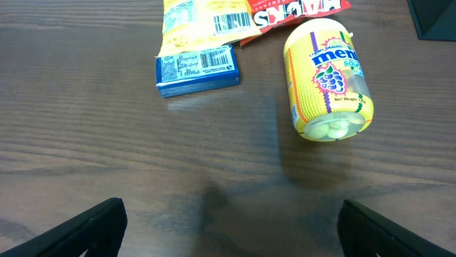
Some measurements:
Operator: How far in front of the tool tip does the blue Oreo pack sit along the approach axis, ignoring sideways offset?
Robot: In the gripper's forward direction, the gap from the tips to the blue Oreo pack measures 145 millimeters.
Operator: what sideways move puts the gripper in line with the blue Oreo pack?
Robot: The TCP must translate sideways to align with the blue Oreo pack, by 29 millimeters left.
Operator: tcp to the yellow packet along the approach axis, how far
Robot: The fingertips would come level with the yellow packet after a forward move of 187 millimeters.
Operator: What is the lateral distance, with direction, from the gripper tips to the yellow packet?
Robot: Taken left-right from the claw, the yellow packet is located 25 millimeters left.
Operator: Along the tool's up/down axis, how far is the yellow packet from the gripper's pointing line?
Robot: The up/down offset of the yellow packet from the tool axis, in the gripper's own frame, is 65 millimeters up.
